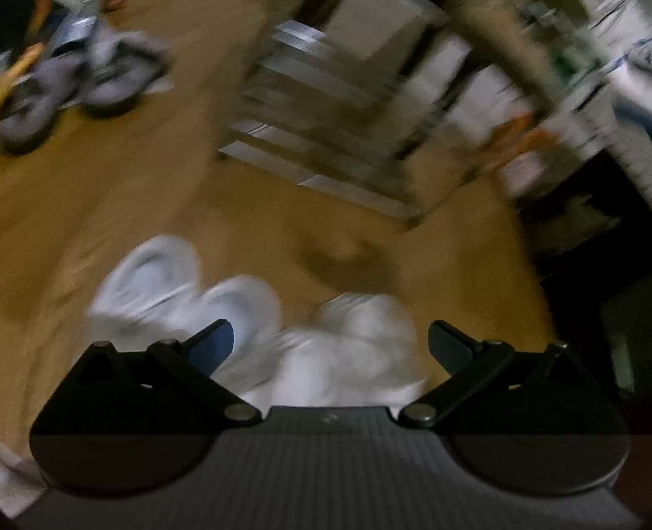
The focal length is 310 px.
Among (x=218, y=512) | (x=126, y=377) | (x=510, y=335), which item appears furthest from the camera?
(x=510, y=335)

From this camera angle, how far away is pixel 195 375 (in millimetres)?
78

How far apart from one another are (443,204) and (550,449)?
0.605 meters

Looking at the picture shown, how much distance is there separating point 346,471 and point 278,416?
0.023m

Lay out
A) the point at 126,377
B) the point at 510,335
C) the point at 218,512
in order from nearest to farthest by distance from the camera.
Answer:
the point at 218,512, the point at 126,377, the point at 510,335

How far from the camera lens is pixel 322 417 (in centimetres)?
6.3

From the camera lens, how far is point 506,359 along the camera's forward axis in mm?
85

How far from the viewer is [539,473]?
37 millimetres

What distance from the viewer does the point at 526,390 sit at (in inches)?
2.43

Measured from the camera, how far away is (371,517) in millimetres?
35

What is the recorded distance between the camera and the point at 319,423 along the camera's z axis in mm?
61

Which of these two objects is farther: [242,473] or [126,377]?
[126,377]

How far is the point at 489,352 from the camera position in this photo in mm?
91

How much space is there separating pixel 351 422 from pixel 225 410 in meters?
0.029

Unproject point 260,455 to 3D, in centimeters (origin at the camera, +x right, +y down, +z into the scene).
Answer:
(-1.2, 3.5, 4.9)

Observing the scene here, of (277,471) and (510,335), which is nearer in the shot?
(277,471)

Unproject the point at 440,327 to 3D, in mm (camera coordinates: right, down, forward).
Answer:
(51, 28, 130)

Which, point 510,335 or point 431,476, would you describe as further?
point 510,335

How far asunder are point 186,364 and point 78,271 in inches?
9.79

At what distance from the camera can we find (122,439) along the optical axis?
4.6cm

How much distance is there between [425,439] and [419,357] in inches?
13.25

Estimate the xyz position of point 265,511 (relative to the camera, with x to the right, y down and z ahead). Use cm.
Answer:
(-0.9, 3.8, 3.6)

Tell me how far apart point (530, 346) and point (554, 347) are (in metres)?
0.580
